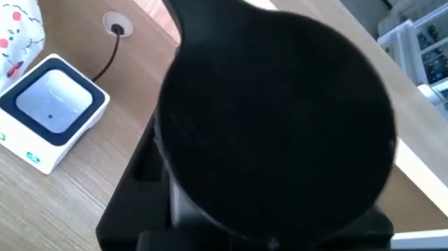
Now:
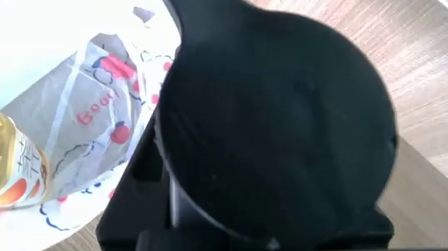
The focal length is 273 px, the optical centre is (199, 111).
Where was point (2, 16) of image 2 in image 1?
out of view
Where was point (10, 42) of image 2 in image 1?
out of view
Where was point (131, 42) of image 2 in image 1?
out of view
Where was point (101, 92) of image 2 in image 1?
out of view
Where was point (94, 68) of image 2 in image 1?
out of view
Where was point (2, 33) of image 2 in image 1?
out of view
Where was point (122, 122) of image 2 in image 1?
out of view
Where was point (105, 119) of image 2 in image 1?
out of view
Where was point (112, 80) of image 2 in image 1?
out of view
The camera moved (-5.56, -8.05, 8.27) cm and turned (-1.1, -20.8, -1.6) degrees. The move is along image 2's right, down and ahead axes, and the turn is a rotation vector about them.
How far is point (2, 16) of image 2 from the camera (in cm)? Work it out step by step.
In image 1: out of view, so can't triangulate
Estimated depth ≈ 27.5 cm
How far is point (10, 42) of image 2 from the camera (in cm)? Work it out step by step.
In image 1: out of view, so can't triangulate
Estimated depth ≈ 29.1 cm
